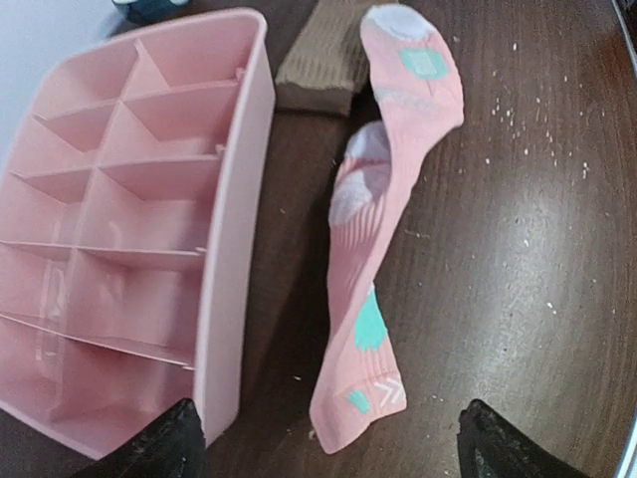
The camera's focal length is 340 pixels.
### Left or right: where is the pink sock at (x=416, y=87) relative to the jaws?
Easy: right.

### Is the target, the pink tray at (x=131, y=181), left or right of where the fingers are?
The answer is left.

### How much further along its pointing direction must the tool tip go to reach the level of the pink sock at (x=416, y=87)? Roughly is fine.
About 21 centimeters, forward only.

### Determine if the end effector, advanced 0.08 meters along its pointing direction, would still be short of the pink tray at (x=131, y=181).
yes

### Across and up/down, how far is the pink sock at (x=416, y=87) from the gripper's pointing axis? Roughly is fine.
It's 7 centimeters right and 11 centimeters up.

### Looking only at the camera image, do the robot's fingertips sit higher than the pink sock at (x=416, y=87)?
No.

